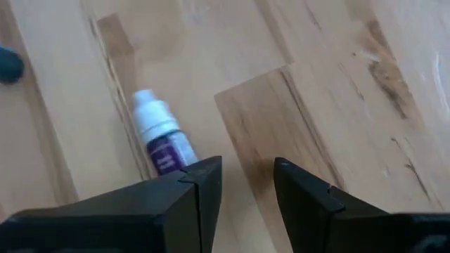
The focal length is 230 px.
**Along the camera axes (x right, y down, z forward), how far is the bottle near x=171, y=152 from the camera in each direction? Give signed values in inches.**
(-1.0, 0.4, 4.1)

